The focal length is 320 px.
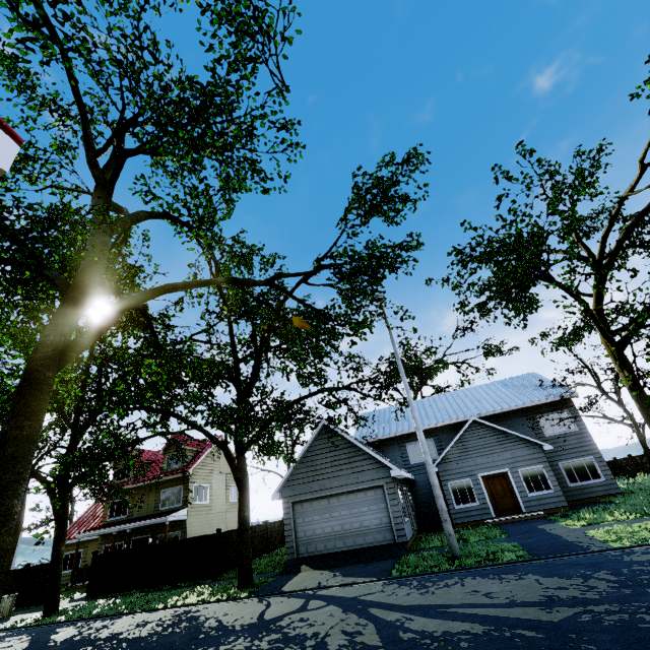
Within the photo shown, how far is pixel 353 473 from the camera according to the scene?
55.1 ft

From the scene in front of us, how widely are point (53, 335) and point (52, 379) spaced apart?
1040 millimetres

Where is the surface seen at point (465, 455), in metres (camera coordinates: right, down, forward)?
(8.62, 7.99, 19.91)

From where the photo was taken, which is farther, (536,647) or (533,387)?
(533,387)

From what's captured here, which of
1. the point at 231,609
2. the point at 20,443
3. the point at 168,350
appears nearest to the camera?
the point at 20,443

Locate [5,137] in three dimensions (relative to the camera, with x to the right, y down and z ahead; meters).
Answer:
(-1.20, -0.71, 1.22)

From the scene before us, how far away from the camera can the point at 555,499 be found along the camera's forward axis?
17.7m

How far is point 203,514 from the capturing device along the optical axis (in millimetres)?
25422

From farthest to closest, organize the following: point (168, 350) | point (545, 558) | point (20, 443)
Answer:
point (168, 350)
point (545, 558)
point (20, 443)

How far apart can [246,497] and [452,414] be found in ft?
52.0

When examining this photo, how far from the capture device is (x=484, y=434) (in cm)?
2006

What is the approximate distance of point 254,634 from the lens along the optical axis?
25.6 feet

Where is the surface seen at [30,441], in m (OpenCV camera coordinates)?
(-6.10, 2.41, 6.75)

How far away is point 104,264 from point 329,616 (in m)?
11.0

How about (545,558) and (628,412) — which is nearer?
(545,558)

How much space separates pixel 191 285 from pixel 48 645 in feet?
40.2

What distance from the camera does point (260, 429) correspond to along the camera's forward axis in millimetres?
16875

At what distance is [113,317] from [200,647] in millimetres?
8324

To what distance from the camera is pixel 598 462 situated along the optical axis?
20.1 m

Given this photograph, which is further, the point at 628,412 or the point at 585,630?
the point at 628,412

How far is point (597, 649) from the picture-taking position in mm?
4609

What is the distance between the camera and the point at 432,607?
7398 mm

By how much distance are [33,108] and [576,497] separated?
3295 centimetres
